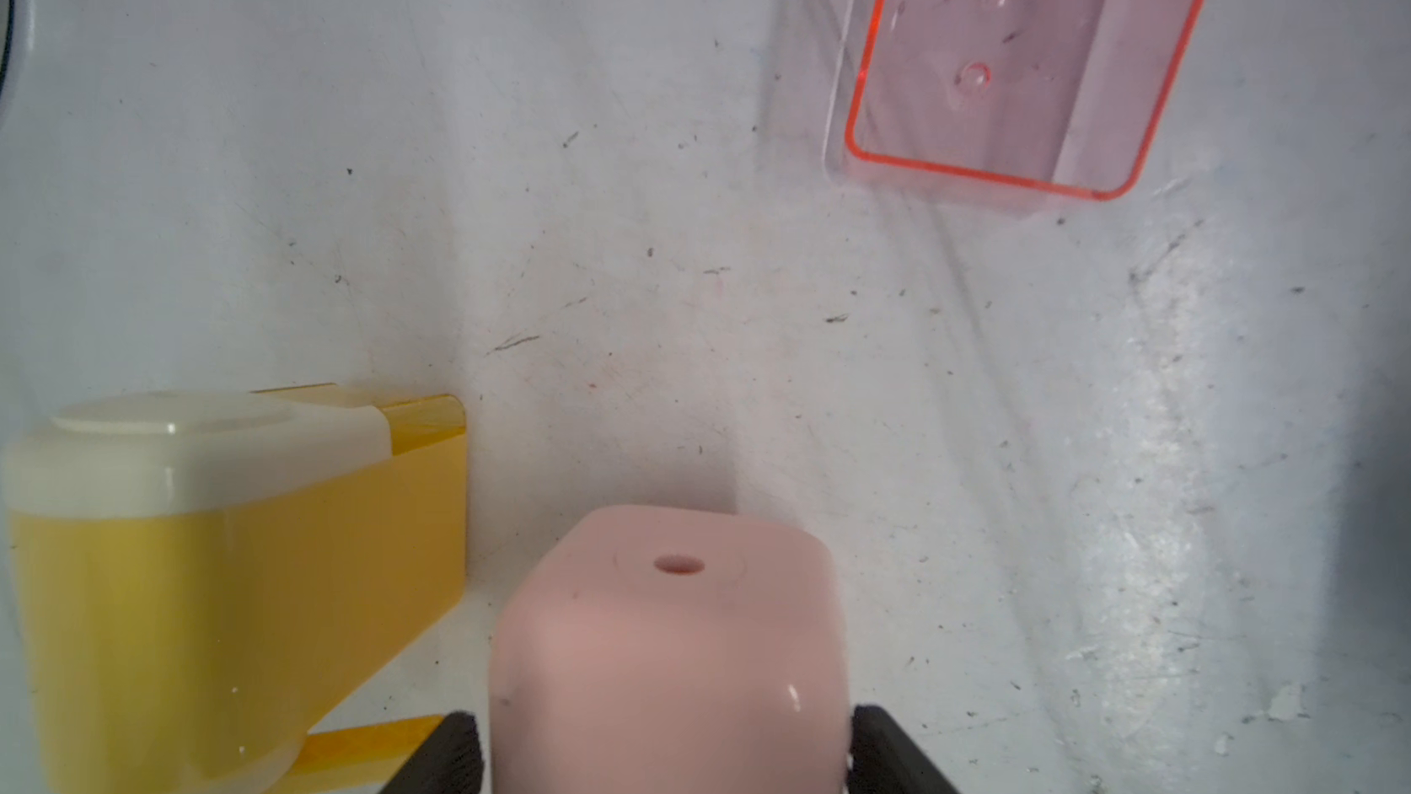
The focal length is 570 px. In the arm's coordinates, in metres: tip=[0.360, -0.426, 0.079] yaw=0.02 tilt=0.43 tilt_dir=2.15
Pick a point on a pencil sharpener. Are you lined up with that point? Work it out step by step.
Pencil sharpener: at (667, 691)
Where the gripper would land: (631, 729)
Offset right in the picture ~ 0.010 m
Offset up in the picture ~ 0.020 m
Picture right, in the arm's axes = (cos(yaw), sin(yaw)) = (cos(0.02), sin(0.02)) = (1.000, 0.020)
Picture up, in the arm's axes = (-sin(yaw), cos(yaw)) = (-0.020, 1.000)
Move = offset right * picture right + offset up * picture up = 0.010 * (1.000, 0.020) + 0.020 * (-0.020, 1.000) = (0.010, 0.020) m
Target = tip + move = (0.360, -0.426) + (0.010, 0.020) = (0.370, -0.406) m
Length of the move = sqrt(0.010**2 + 0.020**2) = 0.022 m
Lined up (within 0.02 m)? 0.022 >= 0.02, so no
